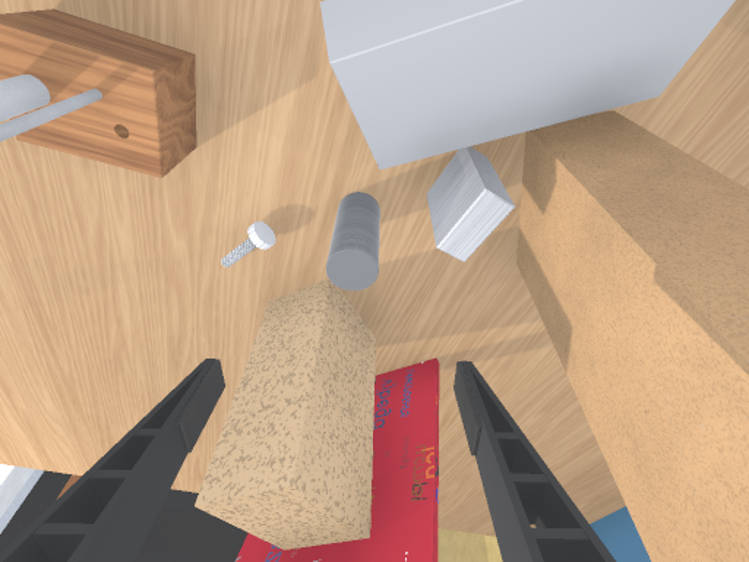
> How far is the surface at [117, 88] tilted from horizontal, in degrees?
0
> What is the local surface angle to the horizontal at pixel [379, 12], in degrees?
50
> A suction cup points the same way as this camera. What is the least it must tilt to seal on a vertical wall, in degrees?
51
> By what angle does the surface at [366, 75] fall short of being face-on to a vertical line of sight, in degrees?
40
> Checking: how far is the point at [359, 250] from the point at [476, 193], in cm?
6.4
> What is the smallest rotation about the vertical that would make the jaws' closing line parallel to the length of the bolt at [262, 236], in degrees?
38
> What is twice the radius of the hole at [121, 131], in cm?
0.7
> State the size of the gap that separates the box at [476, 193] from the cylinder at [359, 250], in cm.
3.2
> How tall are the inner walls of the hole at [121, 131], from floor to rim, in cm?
0.4
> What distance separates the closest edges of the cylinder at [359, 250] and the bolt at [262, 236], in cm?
4.7
